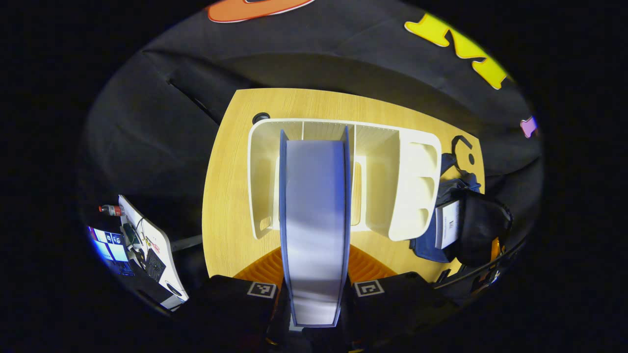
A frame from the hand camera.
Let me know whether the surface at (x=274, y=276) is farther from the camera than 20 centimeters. Nope.
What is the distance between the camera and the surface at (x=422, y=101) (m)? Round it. 0.36 meters.
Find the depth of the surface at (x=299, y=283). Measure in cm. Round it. 9 centimeters.
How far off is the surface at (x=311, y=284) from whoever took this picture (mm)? 88 millimeters.
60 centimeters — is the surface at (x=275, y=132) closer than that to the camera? Yep.
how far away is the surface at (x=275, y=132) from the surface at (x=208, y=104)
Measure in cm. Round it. 62 centimeters.
